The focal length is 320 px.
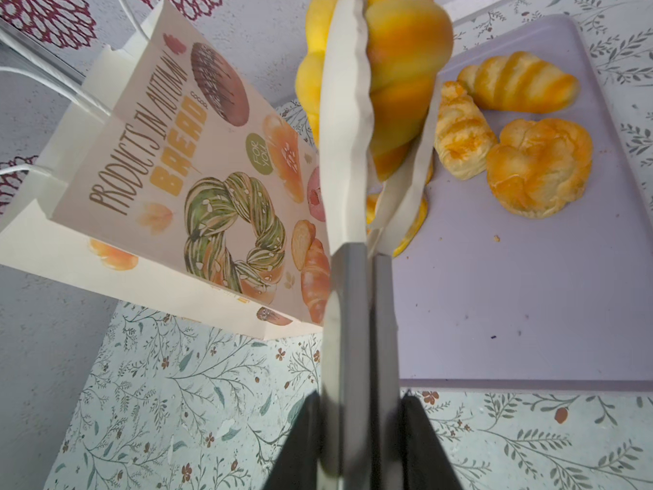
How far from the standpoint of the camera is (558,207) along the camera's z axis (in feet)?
0.86

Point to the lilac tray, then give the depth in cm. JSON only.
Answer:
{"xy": [530, 299], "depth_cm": 26.5}

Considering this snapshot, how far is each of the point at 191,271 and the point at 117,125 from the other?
0.10 m

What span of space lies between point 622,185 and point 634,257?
63mm

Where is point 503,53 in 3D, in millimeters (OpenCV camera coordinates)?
(221, -224, 372)

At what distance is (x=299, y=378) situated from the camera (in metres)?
0.38

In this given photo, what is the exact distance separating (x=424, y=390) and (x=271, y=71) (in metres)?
0.59

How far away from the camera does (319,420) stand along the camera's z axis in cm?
7.9

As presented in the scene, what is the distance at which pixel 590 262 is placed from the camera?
0.810 feet

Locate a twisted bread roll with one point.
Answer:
(399,48)

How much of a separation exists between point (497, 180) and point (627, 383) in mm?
173

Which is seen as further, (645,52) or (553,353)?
(645,52)

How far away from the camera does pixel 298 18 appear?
534 mm

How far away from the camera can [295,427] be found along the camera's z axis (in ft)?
0.24

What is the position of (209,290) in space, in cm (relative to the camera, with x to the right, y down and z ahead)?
(-10.6, 3.9, 31.8)

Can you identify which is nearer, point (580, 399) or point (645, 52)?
point (580, 399)

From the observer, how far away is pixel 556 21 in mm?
340

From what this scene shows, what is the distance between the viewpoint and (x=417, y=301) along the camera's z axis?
1.074 ft
